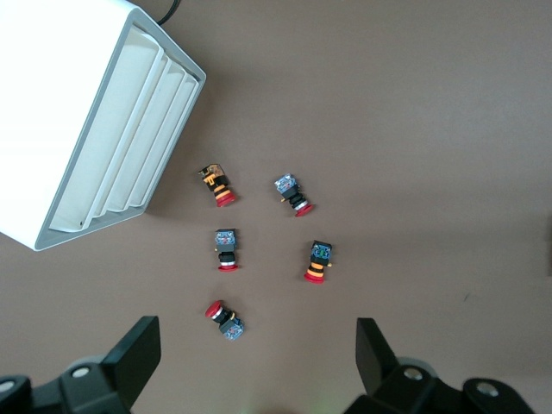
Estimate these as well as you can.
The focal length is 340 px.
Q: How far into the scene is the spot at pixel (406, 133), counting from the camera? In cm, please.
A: 60.9 cm
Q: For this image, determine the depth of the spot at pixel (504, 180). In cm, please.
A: 61.7 cm
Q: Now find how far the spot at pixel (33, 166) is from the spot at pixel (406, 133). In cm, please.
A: 56.4 cm
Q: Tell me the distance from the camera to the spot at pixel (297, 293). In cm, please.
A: 66.1 cm
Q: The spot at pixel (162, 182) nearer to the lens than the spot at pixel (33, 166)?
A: no
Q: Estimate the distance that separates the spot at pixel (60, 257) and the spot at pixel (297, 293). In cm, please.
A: 47.9 cm
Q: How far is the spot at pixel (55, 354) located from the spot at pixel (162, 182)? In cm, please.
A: 43.9 cm
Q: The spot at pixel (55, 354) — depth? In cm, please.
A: 69.7 cm
